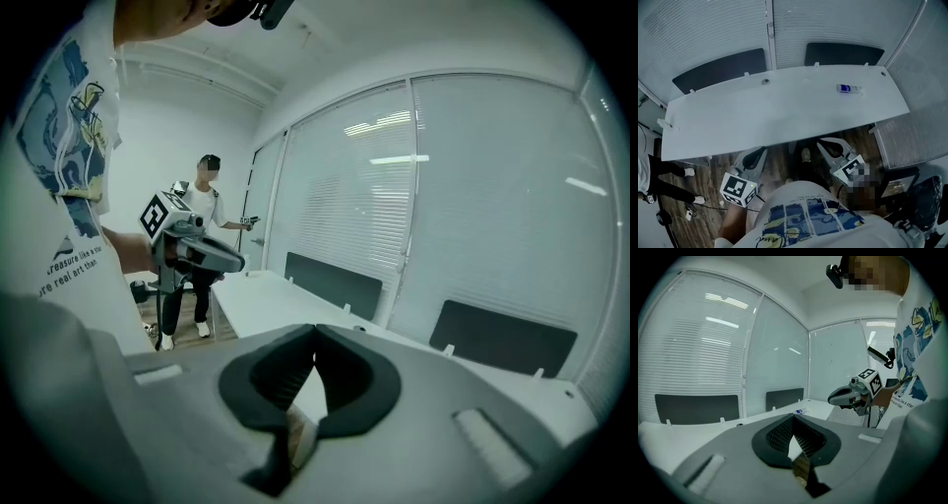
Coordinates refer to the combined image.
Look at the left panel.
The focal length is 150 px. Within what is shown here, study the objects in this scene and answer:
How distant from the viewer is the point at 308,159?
3.876ft

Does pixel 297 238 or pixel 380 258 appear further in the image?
pixel 297 238

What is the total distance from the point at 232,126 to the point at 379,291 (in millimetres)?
2914

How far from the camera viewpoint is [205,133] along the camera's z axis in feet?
5.036

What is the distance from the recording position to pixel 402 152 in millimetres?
670

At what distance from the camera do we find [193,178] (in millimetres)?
1598

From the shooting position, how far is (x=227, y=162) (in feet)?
6.052

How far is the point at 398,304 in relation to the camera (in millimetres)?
673

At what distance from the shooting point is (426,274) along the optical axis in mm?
601

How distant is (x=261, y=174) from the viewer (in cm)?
180.1

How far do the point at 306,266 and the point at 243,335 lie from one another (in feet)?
2.159

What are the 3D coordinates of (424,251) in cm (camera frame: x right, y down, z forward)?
(51.4, 0.1, 61.5)

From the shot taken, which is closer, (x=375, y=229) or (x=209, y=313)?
(x=375, y=229)

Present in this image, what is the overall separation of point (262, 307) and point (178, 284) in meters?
0.604

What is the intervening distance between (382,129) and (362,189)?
0.436 m

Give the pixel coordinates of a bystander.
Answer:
[200, 204]

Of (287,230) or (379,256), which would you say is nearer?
(379,256)

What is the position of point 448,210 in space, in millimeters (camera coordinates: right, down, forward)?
(614, -192, 544)
